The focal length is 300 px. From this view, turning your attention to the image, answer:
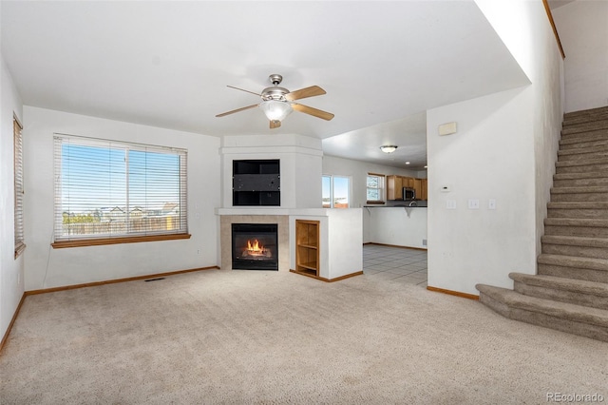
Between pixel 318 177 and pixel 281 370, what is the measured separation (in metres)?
4.04

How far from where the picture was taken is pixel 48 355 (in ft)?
7.68

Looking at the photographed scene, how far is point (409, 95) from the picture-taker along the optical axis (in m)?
3.54

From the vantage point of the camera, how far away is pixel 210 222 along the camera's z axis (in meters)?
5.56

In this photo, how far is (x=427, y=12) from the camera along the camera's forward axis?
2.03 m

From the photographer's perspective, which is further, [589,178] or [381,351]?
[589,178]

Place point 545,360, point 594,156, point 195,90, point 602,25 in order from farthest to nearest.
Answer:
1. point 602,25
2. point 594,156
3. point 195,90
4. point 545,360

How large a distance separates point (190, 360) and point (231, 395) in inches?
22.4

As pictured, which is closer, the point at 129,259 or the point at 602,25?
the point at 129,259

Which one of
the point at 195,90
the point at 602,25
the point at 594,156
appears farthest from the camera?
the point at 602,25

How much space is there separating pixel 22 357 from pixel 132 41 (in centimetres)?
256

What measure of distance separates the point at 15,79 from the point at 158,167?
2114 mm

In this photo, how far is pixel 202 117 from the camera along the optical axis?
4391 mm

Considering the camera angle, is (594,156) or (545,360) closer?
(545,360)

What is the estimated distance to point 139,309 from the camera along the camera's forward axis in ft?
11.0

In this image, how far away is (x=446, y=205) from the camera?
156 inches

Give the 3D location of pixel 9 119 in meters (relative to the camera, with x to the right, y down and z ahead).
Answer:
(-2.83, -0.80, 2.90)

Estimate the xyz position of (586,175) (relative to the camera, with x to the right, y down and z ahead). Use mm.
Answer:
(3599, -345, 3855)

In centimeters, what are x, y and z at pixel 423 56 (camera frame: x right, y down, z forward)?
(103, -126, 262)

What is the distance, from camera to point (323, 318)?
10.0ft

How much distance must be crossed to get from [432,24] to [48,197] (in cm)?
488

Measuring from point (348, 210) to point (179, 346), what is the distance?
3242 mm

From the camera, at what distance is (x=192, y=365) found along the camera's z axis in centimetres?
218
